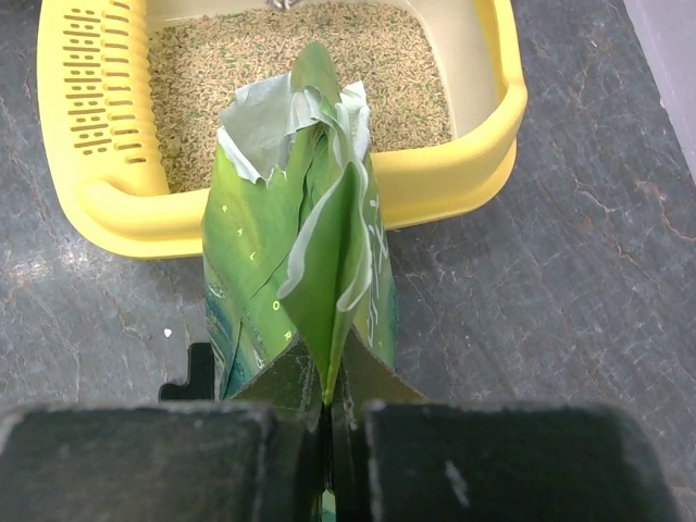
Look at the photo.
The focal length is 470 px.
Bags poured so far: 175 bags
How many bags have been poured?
175 bags
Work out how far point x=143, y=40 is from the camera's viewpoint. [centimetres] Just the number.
37.1
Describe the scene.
Dark gripper jaws at the bottom of the view pinch a green bag with a torn, open top. Just beyond it, a yellow tray with a slotted side panel holds a layer of small tan pellets. Both are over a dark grey floor with a marbled pattern.
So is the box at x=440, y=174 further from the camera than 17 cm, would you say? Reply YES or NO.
YES.
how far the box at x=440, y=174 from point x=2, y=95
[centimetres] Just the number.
40.8
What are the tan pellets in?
The yellow tray
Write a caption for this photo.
A gripper holds a torn-open green bag beside a yellow tray of pellets.
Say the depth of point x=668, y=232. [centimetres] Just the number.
48.8
